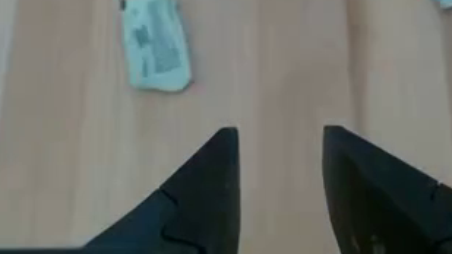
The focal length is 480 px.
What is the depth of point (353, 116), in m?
0.23
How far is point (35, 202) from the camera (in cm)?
23.6
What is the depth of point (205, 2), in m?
0.26
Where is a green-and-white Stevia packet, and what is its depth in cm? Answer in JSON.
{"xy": [152, 29], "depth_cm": 25.7}
